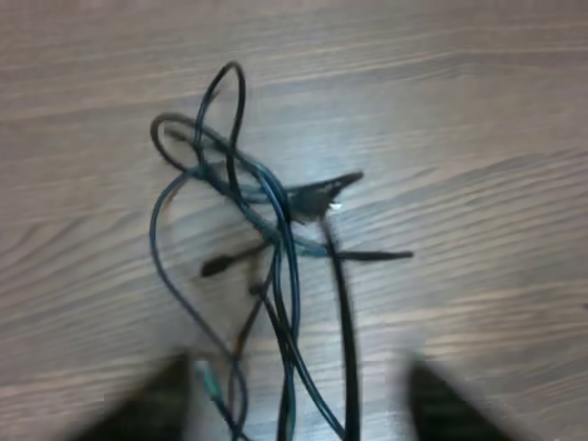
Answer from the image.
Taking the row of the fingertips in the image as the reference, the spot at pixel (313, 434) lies below it.
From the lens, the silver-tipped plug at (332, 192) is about 36 cm away.
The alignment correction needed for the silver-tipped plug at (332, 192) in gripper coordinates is 2 cm to the right and 6 cm down.
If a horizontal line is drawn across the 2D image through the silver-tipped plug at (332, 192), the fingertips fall below it.
